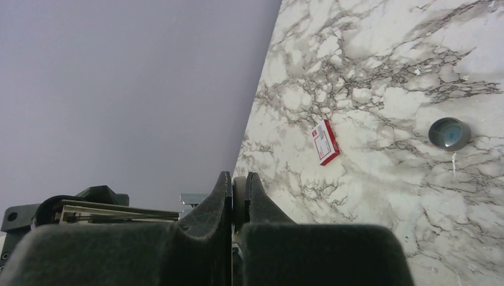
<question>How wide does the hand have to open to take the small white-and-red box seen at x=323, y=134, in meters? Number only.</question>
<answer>0.040</answer>
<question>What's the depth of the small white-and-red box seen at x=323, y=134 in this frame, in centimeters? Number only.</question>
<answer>42.9</answer>
